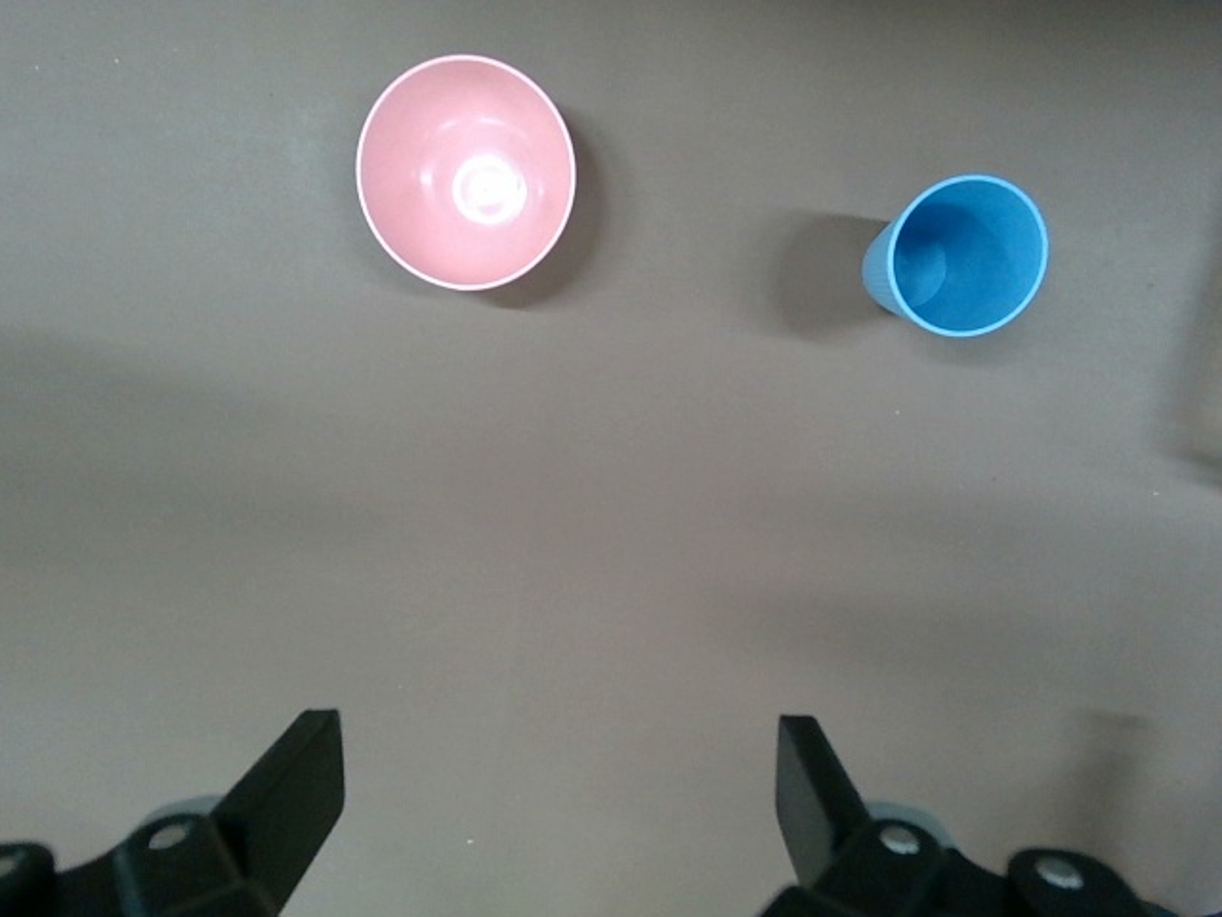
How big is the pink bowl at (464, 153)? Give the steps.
True size ≈ 13.8 cm
Edges: (466, 56), (466, 289)
Size in the image = 289 − 56 = 233 px
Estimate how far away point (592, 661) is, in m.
0.558
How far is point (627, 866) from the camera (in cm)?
58.9
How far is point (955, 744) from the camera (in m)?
0.549
